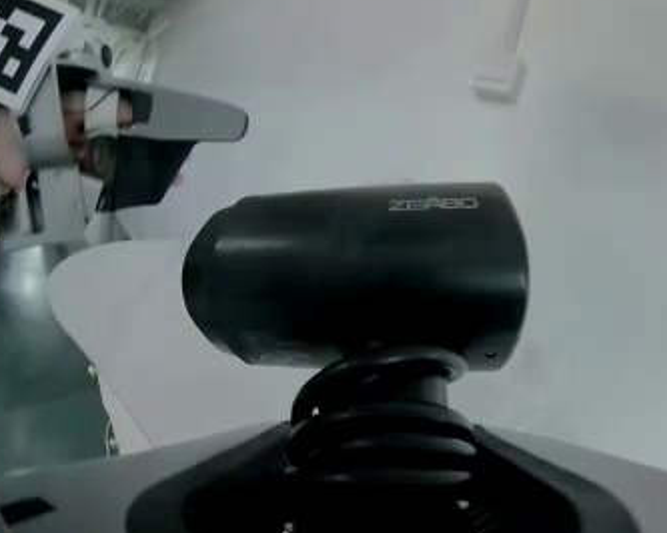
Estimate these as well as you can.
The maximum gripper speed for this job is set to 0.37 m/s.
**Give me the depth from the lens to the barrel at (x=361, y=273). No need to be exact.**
Roughly 10 centimetres.

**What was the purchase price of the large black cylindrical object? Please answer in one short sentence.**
The photo does not allow the purchase price to be determined.

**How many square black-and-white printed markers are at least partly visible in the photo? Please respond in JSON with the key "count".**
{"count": 1}

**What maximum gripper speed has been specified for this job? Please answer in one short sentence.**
The maximum gripper speed is 0.37 m/s.

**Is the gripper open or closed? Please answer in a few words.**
It cannot be determined clearly.

